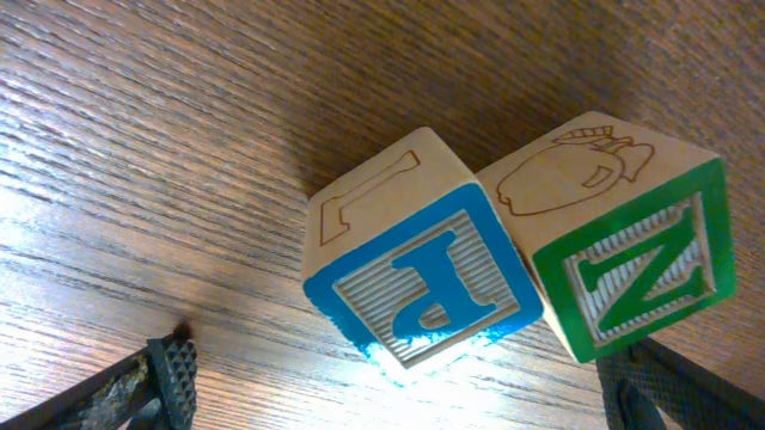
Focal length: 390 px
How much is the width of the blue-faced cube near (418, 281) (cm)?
Roughly 2.9 cm
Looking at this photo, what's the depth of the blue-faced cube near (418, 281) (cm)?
Roughly 5.9 cm
